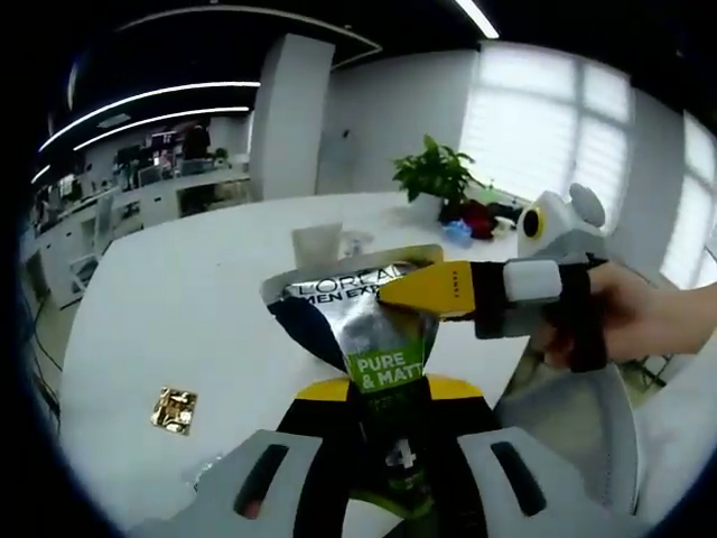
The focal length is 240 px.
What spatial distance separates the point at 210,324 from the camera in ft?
1.03

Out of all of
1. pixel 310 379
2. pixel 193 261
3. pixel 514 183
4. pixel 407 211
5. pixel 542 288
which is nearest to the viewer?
pixel 542 288

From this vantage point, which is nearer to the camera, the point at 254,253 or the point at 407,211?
the point at 254,253

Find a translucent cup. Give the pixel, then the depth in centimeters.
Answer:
[317,241], 22.8 centimeters

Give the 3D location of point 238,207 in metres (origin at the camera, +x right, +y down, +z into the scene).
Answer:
(-0.656, -0.314, 0.909)

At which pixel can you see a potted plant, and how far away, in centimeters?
(437, 175), 91.5 centimeters

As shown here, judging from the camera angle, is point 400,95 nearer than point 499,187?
No

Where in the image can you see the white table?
(167,290)

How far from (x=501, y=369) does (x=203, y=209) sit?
134.79 inches

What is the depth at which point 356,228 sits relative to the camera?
814mm

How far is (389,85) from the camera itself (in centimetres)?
221.5

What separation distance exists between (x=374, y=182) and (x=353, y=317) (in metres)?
2.95

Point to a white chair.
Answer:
(582, 420)

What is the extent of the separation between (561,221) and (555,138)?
87.49 inches

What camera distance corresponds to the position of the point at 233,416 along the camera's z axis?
0.20 meters

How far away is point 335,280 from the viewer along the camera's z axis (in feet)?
0.43

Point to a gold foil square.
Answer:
[174,409]

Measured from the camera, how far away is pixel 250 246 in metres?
0.59

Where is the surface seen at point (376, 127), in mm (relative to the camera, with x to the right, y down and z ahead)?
(-55, -1843, 2514)

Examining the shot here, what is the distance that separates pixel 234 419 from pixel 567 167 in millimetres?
2437

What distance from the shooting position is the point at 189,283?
39.2cm

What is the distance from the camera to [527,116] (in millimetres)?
1484
